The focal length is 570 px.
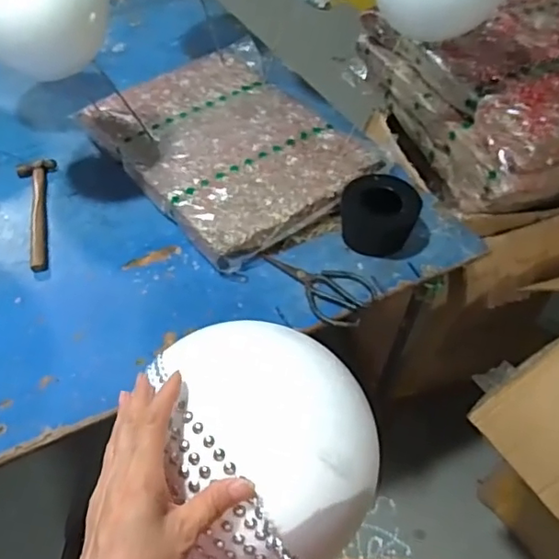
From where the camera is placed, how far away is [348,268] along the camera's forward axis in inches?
35.29

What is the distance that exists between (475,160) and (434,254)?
214mm

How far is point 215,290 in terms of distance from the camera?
87.3 cm

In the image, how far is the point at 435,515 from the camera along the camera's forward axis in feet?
4.697

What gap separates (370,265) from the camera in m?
0.915

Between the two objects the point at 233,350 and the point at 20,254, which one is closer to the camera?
the point at 233,350

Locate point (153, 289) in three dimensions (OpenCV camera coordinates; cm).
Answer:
(-20.2, 1.6, 87.2)

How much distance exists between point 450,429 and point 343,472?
116.7 centimetres

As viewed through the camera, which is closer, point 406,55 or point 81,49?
point 81,49

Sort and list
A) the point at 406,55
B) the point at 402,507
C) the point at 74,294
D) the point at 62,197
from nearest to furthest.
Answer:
the point at 74,294
the point at 62,197
the point at 406,55
the point at 402,507

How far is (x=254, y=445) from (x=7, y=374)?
0.551 m

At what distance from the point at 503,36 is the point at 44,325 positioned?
3.149ft

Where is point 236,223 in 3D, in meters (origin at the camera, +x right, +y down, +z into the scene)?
(-0.071, -0.087, 0.890)

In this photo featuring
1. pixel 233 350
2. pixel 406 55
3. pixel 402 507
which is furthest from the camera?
pixel 402 507

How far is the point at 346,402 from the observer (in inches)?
15.56

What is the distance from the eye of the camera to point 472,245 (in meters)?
0.950

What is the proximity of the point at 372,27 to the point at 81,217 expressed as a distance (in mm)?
751

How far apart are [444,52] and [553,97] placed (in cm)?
21.8

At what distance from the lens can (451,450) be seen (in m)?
1.443

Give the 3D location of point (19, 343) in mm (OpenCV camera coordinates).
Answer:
(-390, 96, 799)

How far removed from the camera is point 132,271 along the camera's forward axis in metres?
0.896

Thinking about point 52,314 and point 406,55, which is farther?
point 406,55

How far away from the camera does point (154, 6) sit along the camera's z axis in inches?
59.93
